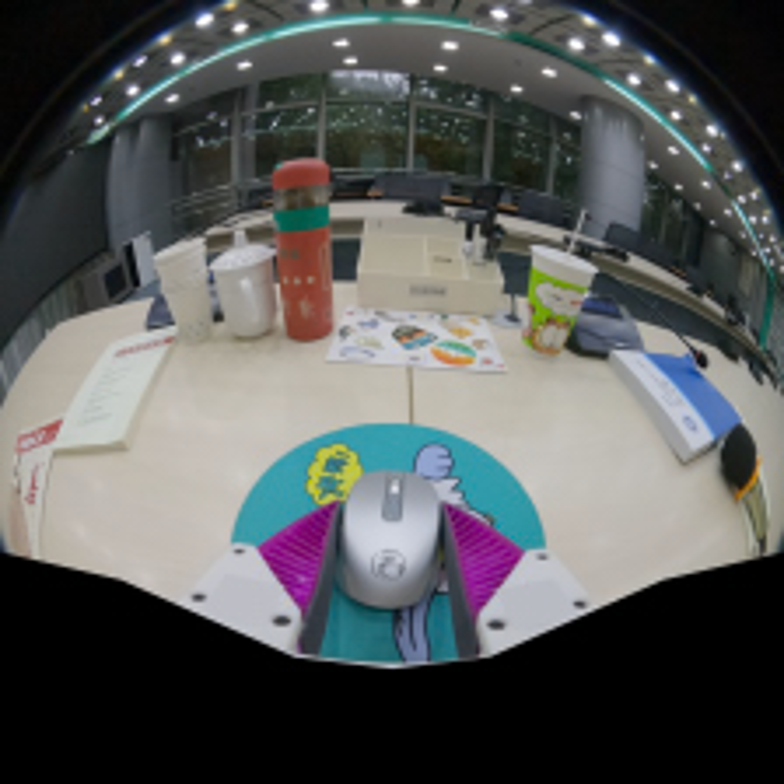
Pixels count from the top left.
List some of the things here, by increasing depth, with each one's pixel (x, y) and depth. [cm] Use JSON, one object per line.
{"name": "teal mouse pad", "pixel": [313, 474], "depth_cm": 22.6}
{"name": "red thermos bottle", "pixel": [299, 190], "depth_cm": 26.3}
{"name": "green paper cup", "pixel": [558, 288], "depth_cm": 30.5}
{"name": "white disposable cup", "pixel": [243, 278], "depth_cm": 31.3}
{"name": "white disposable cup", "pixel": [190, 306], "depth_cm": 34.1}
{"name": "sticker sheet", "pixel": [432, 341], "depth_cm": 38.8}
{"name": "beige storage box", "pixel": [407, 264], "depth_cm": 45.0}

